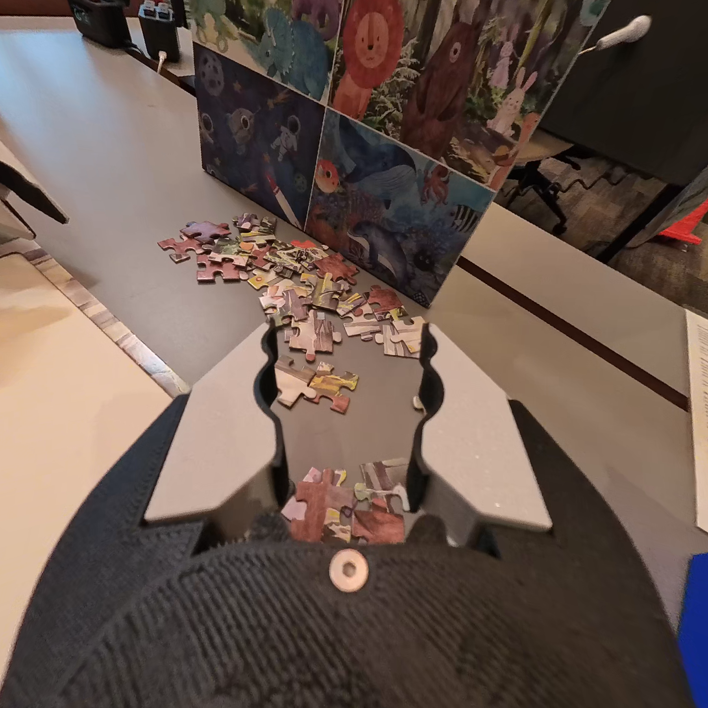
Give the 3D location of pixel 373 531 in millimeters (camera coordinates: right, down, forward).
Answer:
(10, 102, 184)

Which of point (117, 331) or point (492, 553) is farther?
point (117, 331)

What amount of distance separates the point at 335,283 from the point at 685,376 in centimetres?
35.6

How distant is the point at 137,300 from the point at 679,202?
6.804 ft

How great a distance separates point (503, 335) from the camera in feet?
0.986

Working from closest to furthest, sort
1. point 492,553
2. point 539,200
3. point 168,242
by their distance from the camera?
point 492,553 → point 168,242 → point 539,200

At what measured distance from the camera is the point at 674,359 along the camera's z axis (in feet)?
1.084

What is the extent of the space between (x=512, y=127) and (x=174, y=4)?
0.628 m

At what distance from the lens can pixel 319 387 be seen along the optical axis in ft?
0.754

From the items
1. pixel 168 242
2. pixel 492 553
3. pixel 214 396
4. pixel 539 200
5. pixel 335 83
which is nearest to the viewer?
pixel 492 553

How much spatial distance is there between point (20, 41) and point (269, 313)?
625 mm

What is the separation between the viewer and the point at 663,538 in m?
0.218

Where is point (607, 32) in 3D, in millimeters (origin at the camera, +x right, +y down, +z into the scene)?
(149, -190, 188)

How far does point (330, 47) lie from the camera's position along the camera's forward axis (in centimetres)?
22.6

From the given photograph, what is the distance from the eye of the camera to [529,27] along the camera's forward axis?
17.1 centimetres

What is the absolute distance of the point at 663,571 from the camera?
0.205 m

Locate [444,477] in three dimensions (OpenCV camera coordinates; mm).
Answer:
(19, 26, 69)

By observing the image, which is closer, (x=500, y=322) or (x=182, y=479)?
(x=182, y=479)

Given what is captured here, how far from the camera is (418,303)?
301mm

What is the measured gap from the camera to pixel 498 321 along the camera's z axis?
31.0 centimetres

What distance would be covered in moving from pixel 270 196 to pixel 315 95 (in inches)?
4.09

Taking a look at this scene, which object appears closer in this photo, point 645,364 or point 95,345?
point 95,345

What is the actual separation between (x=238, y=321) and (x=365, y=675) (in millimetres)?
238
